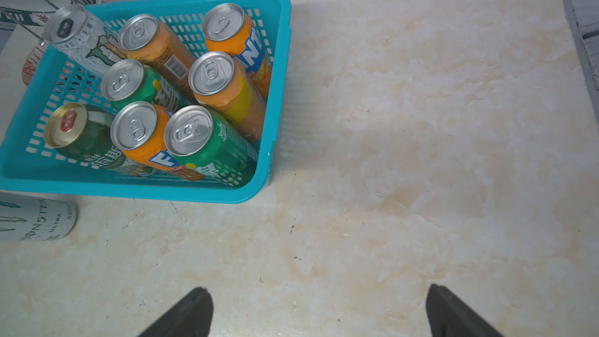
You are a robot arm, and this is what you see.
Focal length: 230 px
The lateral offset of the basket located at (141, 193) from the gripper fingertips is 188 millimeters to the left.
From the viewpoint of this photo, the basket located at (141, 193) is 237 millimeters away.
